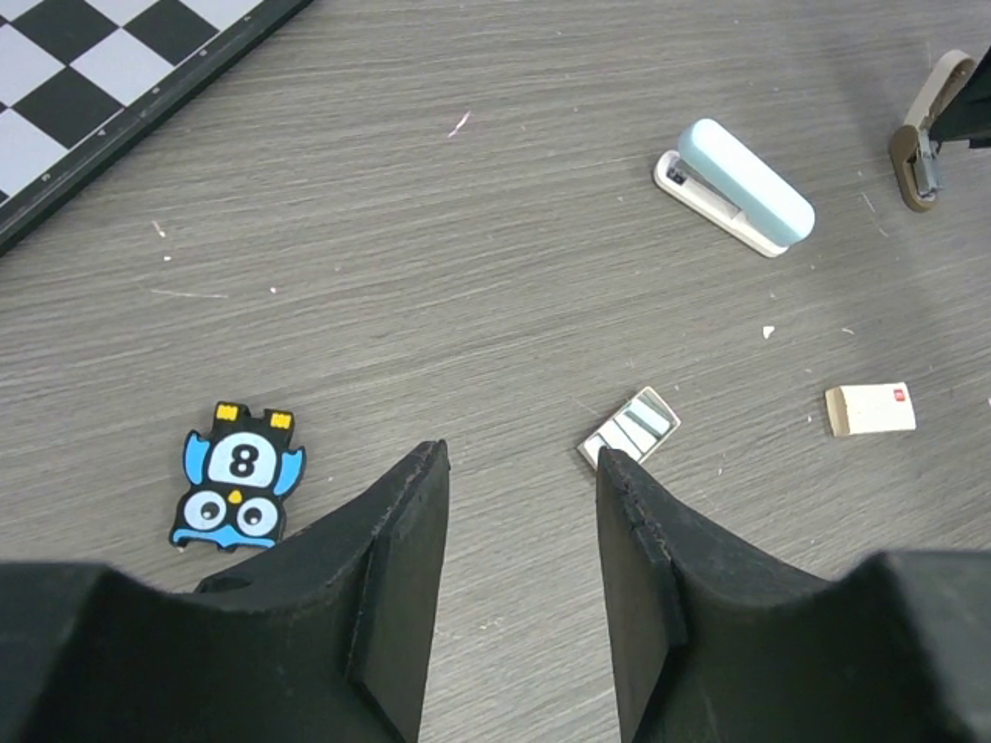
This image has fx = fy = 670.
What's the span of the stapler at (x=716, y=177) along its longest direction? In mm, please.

98 mm.

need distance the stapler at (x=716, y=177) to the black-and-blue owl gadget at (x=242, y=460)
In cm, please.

31.7 cm.

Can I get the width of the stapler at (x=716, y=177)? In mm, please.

47 mm.

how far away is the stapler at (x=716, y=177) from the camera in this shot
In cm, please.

41.6 cm.

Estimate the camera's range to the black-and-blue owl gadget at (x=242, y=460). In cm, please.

31.4 cm.

